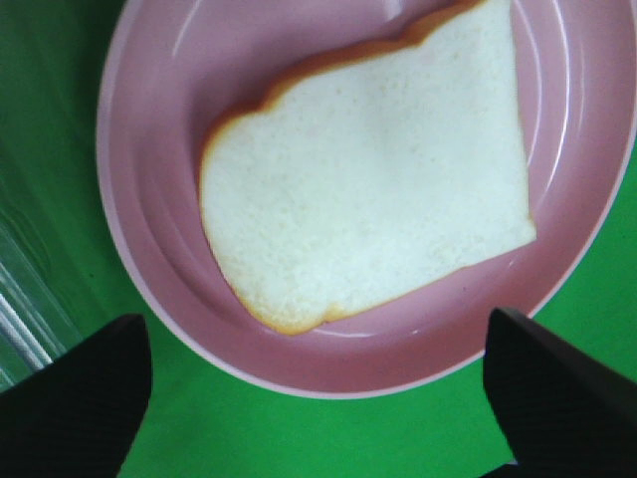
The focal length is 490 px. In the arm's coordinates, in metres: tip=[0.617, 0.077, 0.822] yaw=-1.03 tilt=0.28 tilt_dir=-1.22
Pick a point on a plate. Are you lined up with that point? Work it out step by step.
Plate: at (184, 59)
Where the gripper would land: (263, 231)
Gap right in the picture: about -0.022 m
Gap up in the picture: about 0.058 m
Picture right, in the arm's axes = (cos(yaw), sin(yaw)) = (cos(-1.03), sin(-1.03)) = (0.515, -0.857)
Picture up, in the arm's axes = (-sin(yaw), cos(yaw)) = (0.857, 0.515)
Move = gap right * picture right + gap up * picture up = -0.022 * (0.515, -0.857) + 0.058 * (0.857, 0.515) = (0.038, 0.049) m
Goal = tip + move = (0.617, 0.077) + (0.038, 0.049) = (0.655, 0.126) m
Distance to move = sqrt(0.038^2 + 0.049^2) = 0.062 m
Lined up (within 0.02 m)? 0.062 >= 0.02, so no
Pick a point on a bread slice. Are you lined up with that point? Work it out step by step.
Bread slice: at (372, 178)
Where the gripper would land: (263, 231)
Gap right in the picture: about 0.042 m
Gap up in the picture: about 0.017 m
Picture right, in the arm's axes = (cos(yaw), sin(yaw)) = (cos(-1.03), sin(-1.03)) = (0.515, -0.857)
Picture up, in the arm's axes = (-sin(yaw), cos(yaw)) = (0.857, 0.515)
Move = gap right * picture right + gap up * picture up = 0.042 * (0.515, -0.857) + 0.017 * (0.857, 0.515) = (0.036, -0.027) m
Goal = tip + move = (0.617, 0.077) + (0.036, -0.027) = (0.653, 0.050) m
Distance to move = sqrt(0.036^2 + (-0.027)^2) = 0.045 m
Lined up (within 0.02 m)? 0.045 >= 0.02, so no
